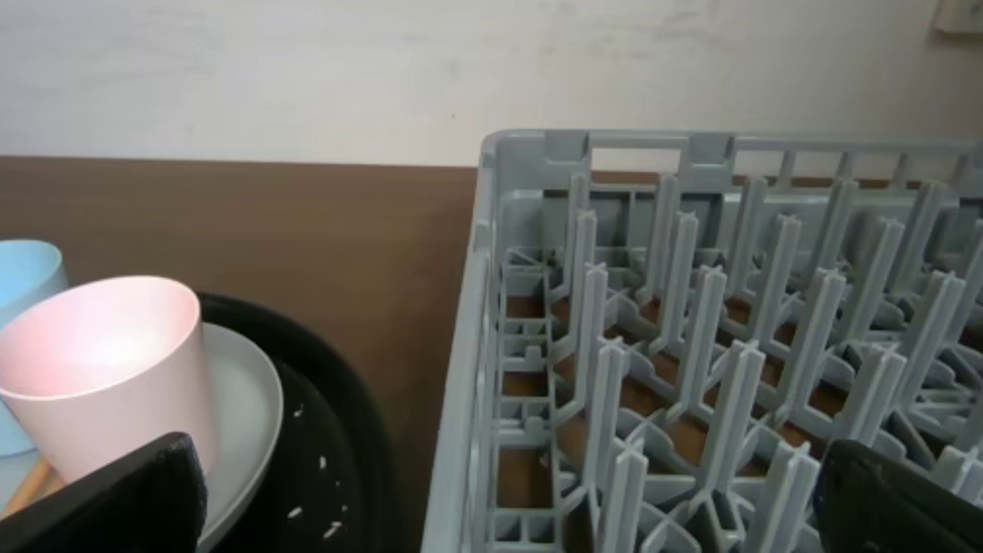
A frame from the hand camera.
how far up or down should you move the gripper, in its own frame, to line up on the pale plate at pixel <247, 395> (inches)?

5.6 in down

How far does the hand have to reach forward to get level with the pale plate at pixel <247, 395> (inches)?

7.7 in

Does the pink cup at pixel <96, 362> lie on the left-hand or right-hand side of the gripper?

left

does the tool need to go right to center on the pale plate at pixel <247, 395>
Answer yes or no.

no

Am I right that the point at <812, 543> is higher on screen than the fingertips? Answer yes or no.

no

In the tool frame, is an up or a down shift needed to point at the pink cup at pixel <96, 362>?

down

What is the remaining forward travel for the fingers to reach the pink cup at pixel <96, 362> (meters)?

0.161 m

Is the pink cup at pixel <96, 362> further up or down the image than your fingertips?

up

